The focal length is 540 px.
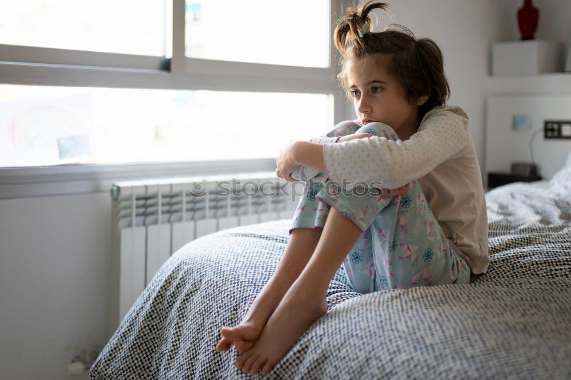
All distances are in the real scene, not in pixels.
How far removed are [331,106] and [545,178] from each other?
45.4 inches

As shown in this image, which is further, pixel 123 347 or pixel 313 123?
pixel 313 123

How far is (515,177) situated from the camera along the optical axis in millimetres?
2691

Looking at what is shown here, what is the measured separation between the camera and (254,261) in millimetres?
1258

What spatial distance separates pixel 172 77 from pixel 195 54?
15 cm

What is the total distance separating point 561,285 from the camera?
3.42 feet

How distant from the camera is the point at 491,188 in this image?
284 centimetres

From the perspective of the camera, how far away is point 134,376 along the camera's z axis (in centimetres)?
125

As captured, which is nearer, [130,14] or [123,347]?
[123,347]

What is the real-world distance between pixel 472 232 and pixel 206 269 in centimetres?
61

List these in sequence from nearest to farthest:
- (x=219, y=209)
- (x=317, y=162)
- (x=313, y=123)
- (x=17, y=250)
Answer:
(x=317, y=162)
(x=17, y=250)
(x=219, y=209)
(x=313, y=123)

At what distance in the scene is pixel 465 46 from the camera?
2691mm

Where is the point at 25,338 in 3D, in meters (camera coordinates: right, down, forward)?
(-0.84, 0.48, 1.72)

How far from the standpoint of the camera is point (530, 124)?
2699mm

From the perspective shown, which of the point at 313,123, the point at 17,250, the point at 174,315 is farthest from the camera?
the point at 313,123

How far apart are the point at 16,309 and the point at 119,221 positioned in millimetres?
413

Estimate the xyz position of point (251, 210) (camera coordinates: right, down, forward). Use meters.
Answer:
(-0.13, 0.08, 2.11)

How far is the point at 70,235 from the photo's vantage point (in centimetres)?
178

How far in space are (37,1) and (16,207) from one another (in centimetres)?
67

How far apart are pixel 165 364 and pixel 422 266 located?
603 millimetres

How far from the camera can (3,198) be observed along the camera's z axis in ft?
5.43

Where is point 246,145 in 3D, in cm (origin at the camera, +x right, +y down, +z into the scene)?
(-17, -19, 235)

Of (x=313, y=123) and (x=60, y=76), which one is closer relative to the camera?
(x=60, y=76)
